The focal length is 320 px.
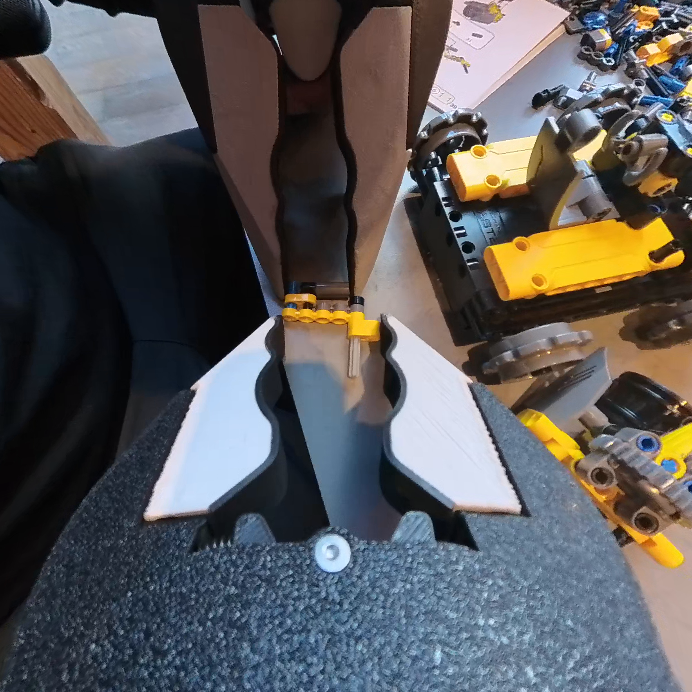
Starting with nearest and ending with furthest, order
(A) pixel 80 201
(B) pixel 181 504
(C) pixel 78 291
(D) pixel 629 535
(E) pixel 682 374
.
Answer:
(B) pixel 181 504 → (D) pixel 629 535 → (E) pixel 682 374 → (C) pixel 78 291 → (A) pixel 80 201

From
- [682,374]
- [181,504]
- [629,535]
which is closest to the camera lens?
[181,504]

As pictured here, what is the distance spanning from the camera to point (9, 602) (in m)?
0.168

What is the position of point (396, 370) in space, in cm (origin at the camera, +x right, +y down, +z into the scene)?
(1.6, 0.8, 10.2)

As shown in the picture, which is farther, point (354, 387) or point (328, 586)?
point (354, 387)

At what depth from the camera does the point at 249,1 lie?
0.110m

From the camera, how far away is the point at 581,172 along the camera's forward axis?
0.101m

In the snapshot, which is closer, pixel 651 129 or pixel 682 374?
pixel 651 129

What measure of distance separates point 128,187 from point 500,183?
1.065 feet

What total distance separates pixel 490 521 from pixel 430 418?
27mm

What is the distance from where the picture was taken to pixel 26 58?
0.637 m

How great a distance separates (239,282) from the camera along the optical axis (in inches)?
12.48

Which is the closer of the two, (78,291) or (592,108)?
(592,108)

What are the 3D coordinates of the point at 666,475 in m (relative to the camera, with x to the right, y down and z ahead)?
(0.087, 0.035, 0.089)

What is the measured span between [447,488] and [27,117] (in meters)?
1.099

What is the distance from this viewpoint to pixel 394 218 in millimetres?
177

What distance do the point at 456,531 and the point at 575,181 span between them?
4.34 inches

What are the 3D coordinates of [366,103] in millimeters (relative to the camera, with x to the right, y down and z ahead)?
(7, -88, 116)

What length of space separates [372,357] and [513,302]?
64 mm

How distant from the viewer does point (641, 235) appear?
0.426 ft

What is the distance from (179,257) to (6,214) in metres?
0.117

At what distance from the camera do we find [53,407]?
0.170m

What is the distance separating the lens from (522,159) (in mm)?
140
